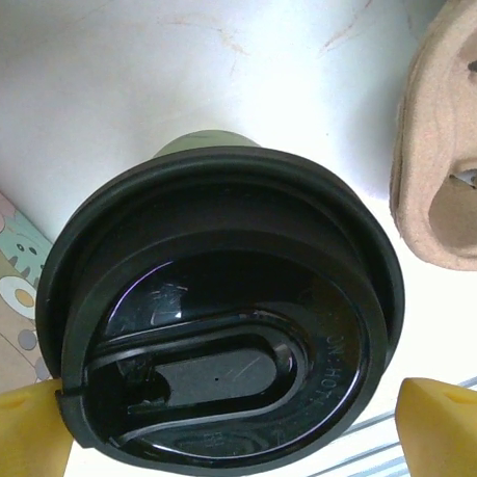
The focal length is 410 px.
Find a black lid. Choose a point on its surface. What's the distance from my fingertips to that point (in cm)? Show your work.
Where the fingertips would meet: at (235, 399), depth ≈ 9.4 cm
Black lid: at (217, 321), depth ≈ 8.1 cm
Ahead = object depth - fingertip depth = 8.1 - 9.4 = -1.3 cm
Right of the fingertips ≈ -0.4 cm
Down from the fingertips ≈ -2.0 cm
Total distance = √(ahead² + right² + down²) = √((-1.3)² + (-0.4)² + (-2.0)²) = 2.4 cm
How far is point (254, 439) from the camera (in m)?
0.097
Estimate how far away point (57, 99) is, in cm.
17.5
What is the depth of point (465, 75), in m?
0.168
